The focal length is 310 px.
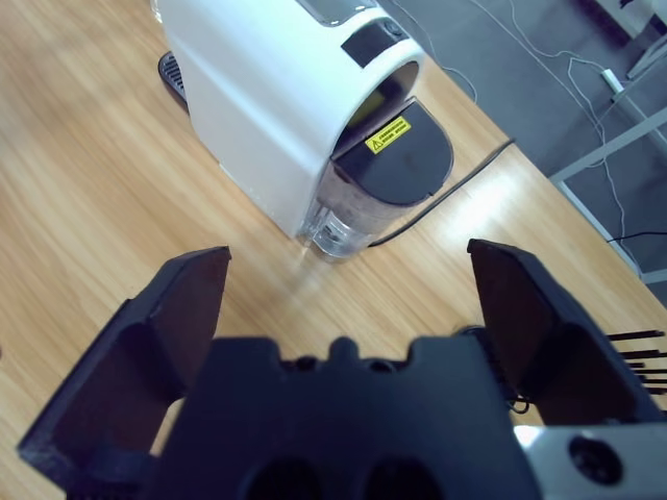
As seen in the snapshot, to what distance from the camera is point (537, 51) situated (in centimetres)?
203.9

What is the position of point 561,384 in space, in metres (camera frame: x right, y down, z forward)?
(0.054, 0.029, 0.075)

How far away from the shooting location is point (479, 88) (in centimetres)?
174.8

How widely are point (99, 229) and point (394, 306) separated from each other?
331mm

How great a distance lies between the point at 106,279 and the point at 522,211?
0.562 metres

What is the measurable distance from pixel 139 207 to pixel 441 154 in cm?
30.9

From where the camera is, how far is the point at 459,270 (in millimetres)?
427

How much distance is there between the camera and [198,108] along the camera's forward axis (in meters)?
0.314

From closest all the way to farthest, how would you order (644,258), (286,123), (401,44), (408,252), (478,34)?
(401,44), (286,123), (408,252), (644,258), (478,34)

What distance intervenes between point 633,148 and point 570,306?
2896 millimetres

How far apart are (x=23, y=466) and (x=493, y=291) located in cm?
37.9

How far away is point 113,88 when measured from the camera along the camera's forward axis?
359 mm

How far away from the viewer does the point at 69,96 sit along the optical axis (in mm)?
341

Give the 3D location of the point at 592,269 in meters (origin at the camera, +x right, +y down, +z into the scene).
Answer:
(0.410, 0.007, 0.503)

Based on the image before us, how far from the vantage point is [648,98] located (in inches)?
89.13

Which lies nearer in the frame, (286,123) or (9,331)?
(286,123)

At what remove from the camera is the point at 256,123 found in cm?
24.8

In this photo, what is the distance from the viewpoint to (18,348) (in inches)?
10.42

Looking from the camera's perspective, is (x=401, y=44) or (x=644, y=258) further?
(x=644, y=258)

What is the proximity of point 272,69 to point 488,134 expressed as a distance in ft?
1.457

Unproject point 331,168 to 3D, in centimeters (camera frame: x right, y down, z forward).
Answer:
(-0.7, -7.0, 22.3)

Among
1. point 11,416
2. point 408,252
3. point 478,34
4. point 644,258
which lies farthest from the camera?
point 478,34

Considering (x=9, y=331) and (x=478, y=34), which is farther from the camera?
(x=478, y=34)
